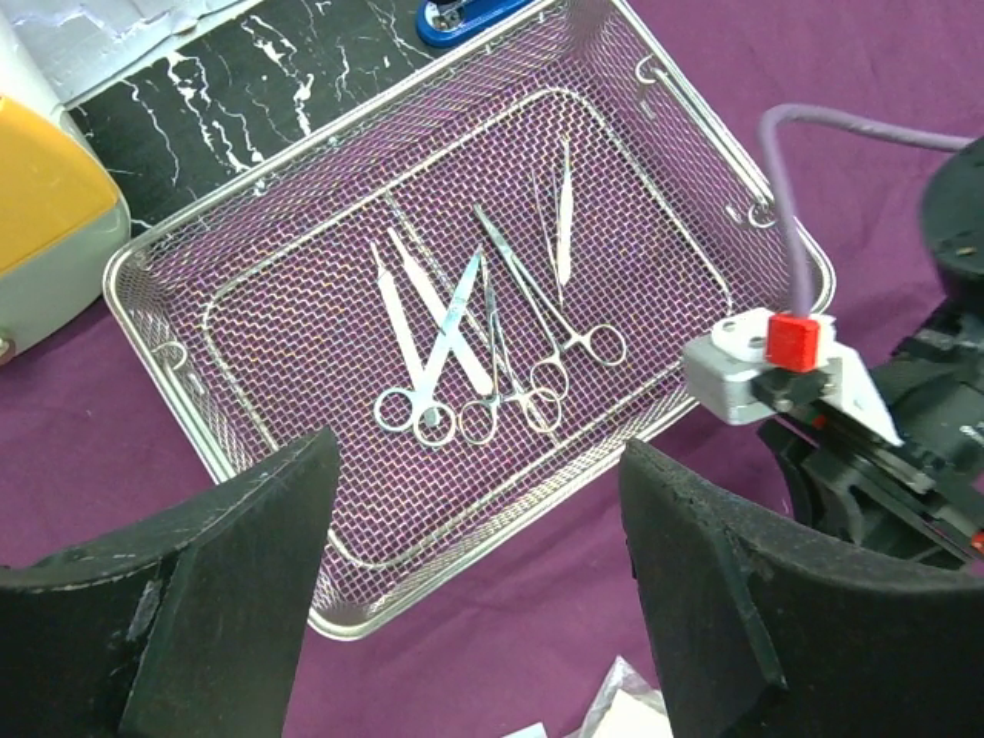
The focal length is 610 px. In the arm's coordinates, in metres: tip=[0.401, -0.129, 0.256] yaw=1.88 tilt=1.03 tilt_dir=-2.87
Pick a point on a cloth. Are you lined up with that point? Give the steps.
Cloth: at (508, 649)
Spot straight below the gripper: (453, 461)
Offset right in the picture ≈ 0.035 m
Offset up in the picture ≈ -0.115 m
Picture right, in the arm's axes = (cos(yaw), sin(yaw)) = (cos(1.88), sin(1.88)) = (-0.304, 0.953)
Picture up, in the arm's axes = (-sin(yaw), cos(yaw)) = (-0.953, -0.304)
Move = offset right · picture right + offset up · picture up = 0.035 · (-0.304, 0.953) + (-0.115) · (-0.953, -0.304) = (0.099, 0.068) m
New position = tip + move = (0.401, -0.129) + (0.099, 0.068) = (0.500, -0.061) m
Distance to move = √(0.099² + 0.068²) = 0.120 m
Lined up (within 0.02 m)? 0.120 ≥ 0.02, so no
